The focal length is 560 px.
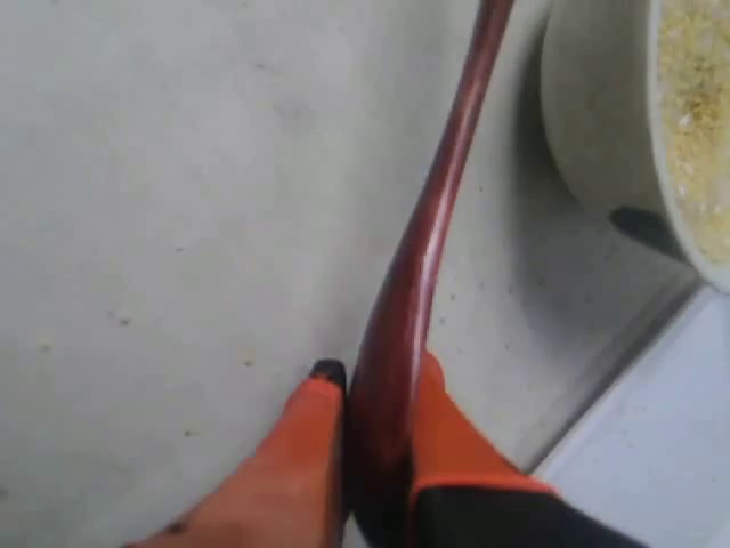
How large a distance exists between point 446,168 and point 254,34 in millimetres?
56

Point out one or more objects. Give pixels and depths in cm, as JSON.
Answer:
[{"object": "dark reddish wooden spoon", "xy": [438, 217], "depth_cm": 9.7}, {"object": "bowl", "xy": [593, 115], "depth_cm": 13.7}]

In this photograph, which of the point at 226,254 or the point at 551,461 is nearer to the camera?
the point at 226,254

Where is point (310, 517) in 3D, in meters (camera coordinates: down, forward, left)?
(0.031, 0.066, 0.006)

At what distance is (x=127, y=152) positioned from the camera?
113mm

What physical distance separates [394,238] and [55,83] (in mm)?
85

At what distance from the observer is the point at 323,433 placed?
0.287 feet

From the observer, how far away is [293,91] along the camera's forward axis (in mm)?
132

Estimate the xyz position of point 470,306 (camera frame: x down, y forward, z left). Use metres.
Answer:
(0.017, 0.172, -0.033)

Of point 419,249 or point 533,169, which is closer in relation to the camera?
point 419,249

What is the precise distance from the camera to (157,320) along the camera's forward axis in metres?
0.120

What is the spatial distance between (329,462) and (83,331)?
6.2 centimetres

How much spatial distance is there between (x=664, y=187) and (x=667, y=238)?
0.015 meters

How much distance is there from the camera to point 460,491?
7.0 cm

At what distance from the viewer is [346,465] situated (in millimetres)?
95

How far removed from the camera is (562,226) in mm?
192

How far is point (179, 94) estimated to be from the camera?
118 millimetres
